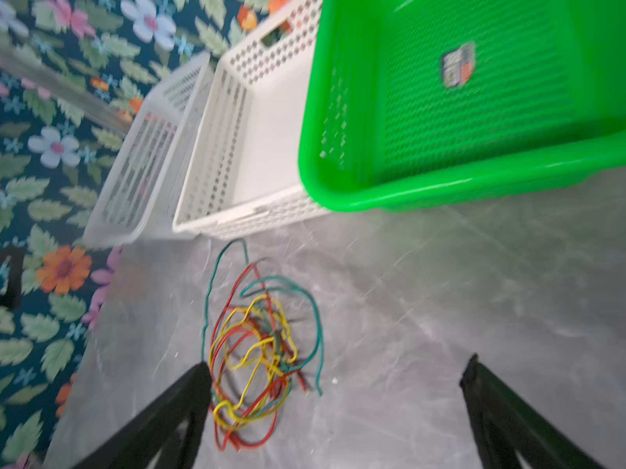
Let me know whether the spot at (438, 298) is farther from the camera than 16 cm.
yes
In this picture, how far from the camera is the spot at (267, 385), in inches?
12.2 in or so.
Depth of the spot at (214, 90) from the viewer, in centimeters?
50.7 cm or so.
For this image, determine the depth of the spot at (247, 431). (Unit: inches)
Maybe 12.1 in.
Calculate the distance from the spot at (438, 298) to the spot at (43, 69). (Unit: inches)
35.2 in or so.
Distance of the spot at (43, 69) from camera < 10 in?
no
